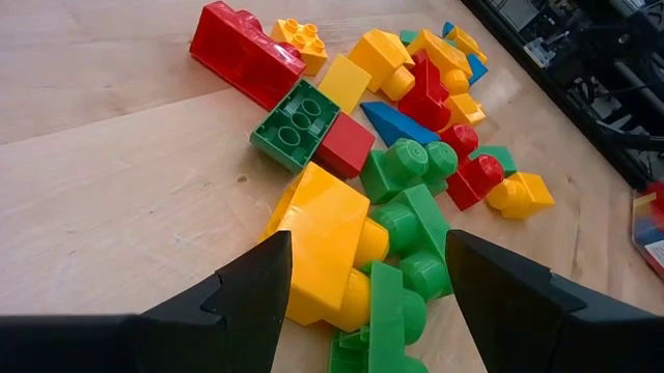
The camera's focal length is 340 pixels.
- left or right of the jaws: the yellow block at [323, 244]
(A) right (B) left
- (B)
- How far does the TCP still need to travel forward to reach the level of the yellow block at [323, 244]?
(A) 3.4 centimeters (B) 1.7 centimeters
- (A)
